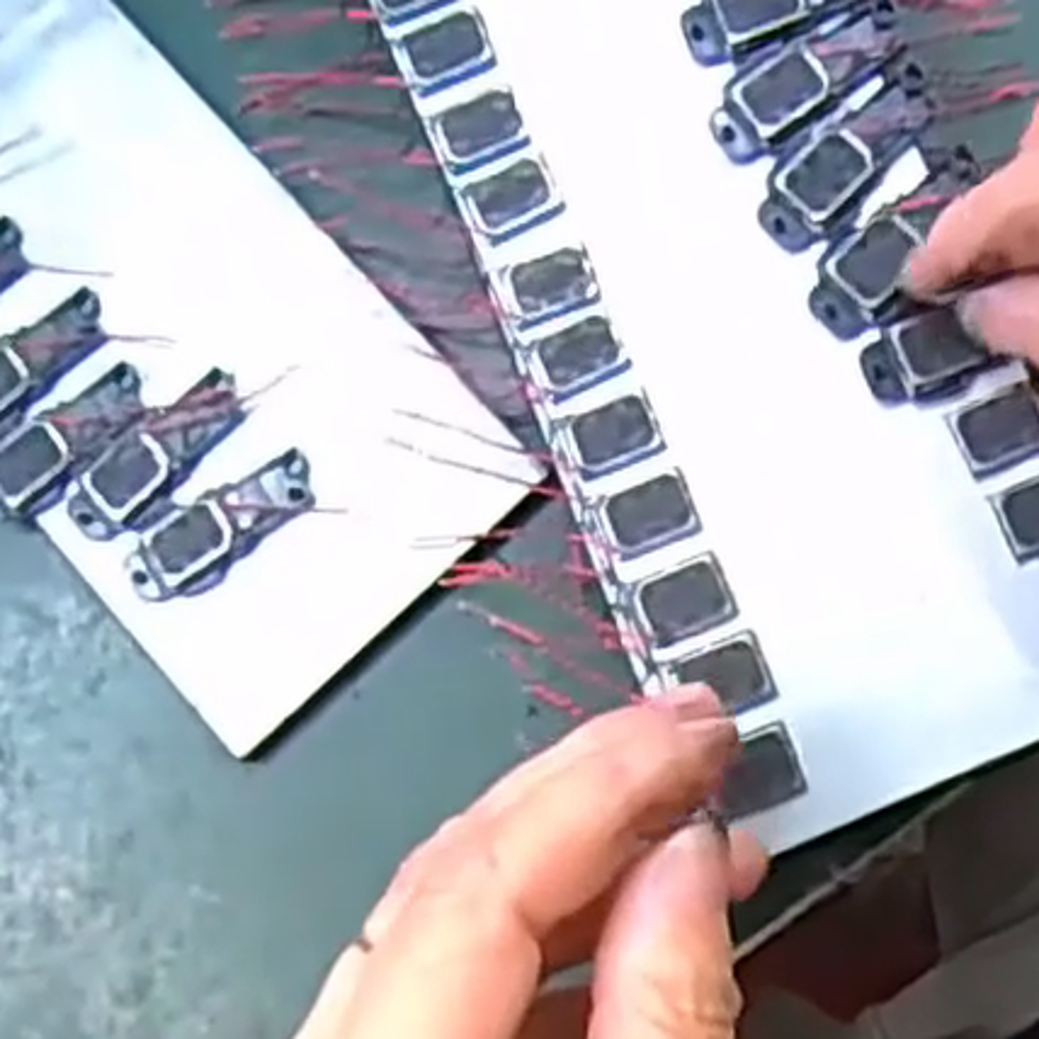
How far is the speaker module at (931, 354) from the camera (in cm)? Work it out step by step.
Endpoints: (872, 392), (966, 331)
Physical span ≈ 2.0 cm
Span in pixels = √((966 - 872)² + (392 - 331)²) = 112 px
Focal length ≈ 1610 px
Distance = focal length × physical span / span in pixels = 1610 × 2.0 / 112 = 28.8 cm
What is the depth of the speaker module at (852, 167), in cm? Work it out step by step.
Endpoints: (921, 97), (780, 246)
Physical span ≈ 3.7 cm
Span in pixels = √((921 - 780)² + (246 - 97)²) = 205 px
Distance = focal length × physical span / span in pixels = 1610 × 3.7 / 205 = 29.1 cm
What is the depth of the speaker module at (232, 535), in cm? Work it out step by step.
Endpoints: (131, 584), (310, 474)
Physical span ≈ 4.0 cm
Span in pixels = √((310 - 131)² + (584 - 474)²) = 210 px
Distance = focal length × physical span / span in pixels = 1610 × 4.0 / 210 = 30.7 cm
